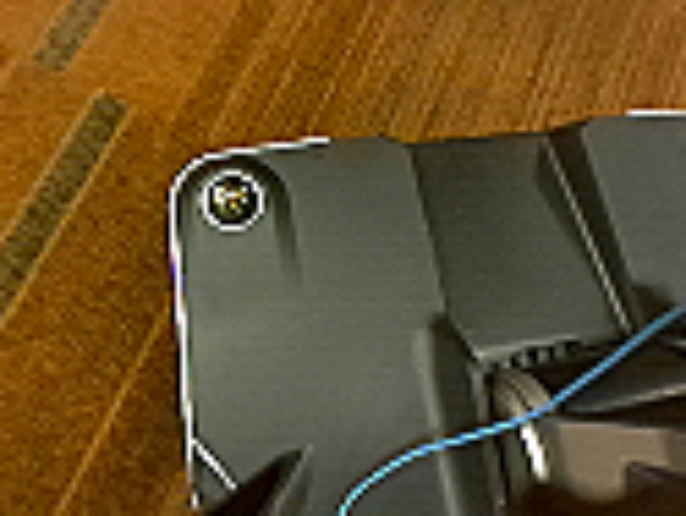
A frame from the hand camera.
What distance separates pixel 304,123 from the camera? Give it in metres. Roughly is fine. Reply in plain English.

The camera is 0.77 m from pixel 304,123.

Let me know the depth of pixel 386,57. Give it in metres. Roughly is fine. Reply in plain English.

0.81 m or so.

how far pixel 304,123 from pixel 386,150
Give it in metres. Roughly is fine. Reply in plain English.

I get 0.32 m.

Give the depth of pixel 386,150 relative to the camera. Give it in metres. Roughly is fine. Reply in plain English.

Its depth is about 0.48 m.

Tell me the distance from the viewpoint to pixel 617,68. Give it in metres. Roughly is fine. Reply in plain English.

Somewhere near 0.86 m.

